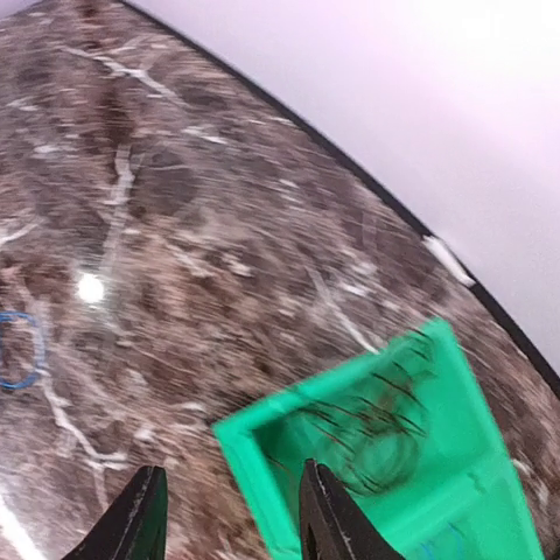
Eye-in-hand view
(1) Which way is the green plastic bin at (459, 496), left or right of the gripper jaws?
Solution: Right, that's it.
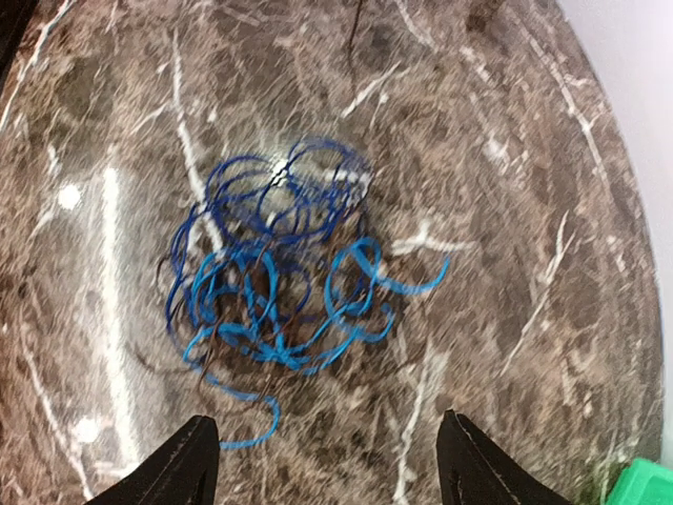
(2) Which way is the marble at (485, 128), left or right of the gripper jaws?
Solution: Right, that's it.
